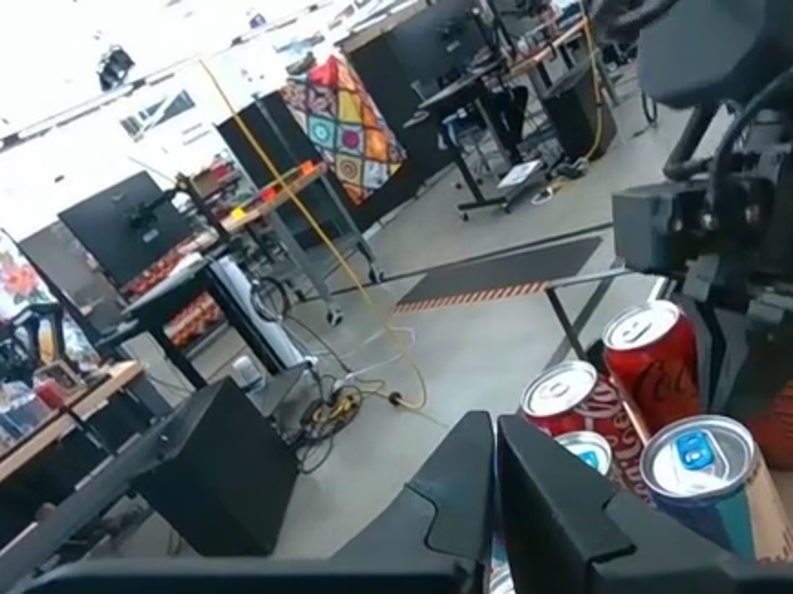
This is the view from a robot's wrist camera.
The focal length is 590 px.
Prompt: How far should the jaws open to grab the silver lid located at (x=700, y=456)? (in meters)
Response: Roughly 0.050m

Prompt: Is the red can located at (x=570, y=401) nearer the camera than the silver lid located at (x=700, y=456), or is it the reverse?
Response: The silver lid

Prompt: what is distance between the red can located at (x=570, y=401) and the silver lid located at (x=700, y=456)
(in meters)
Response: Roughly 0.114m

